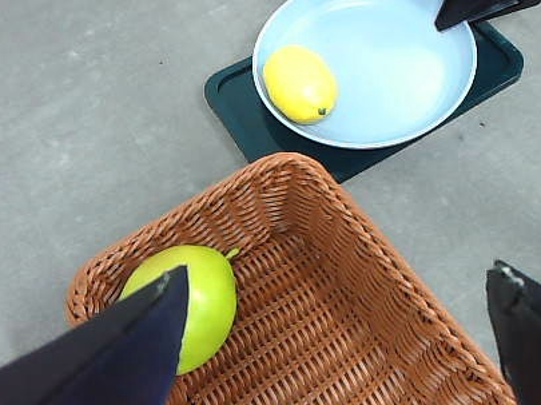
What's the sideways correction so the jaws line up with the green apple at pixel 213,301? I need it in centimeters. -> 8.1cm left
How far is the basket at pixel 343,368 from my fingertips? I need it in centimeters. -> About 2.2cm
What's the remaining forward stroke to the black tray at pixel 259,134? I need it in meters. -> About 0.404m
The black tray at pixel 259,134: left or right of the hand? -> Left
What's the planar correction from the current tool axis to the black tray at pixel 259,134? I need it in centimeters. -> 7.2cm left / 9.6cm down
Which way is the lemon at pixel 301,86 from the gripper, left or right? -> Left
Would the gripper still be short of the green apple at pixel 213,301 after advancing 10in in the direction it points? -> No
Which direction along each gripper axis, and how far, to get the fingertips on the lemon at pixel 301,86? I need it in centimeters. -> 3.2cm left / 4.7cm down / 38.2cm forward
